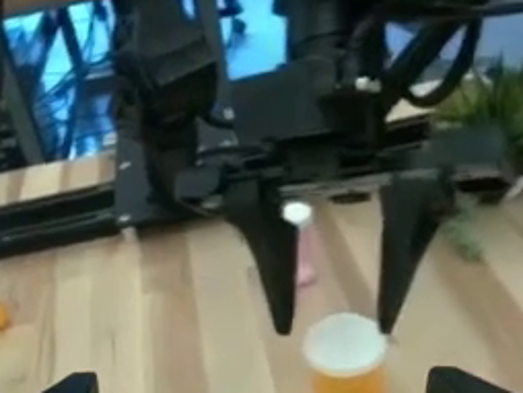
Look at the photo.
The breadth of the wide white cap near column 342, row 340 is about 4.5 centimeters.
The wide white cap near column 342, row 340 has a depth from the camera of 37.1 centimeters.
